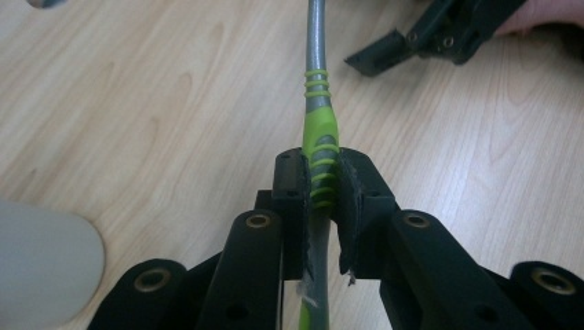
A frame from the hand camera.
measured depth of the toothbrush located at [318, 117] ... 10cm
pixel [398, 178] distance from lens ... 19cm
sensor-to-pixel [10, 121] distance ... 23cm
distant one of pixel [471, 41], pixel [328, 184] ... pixel [471, 41]
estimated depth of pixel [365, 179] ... 8cm
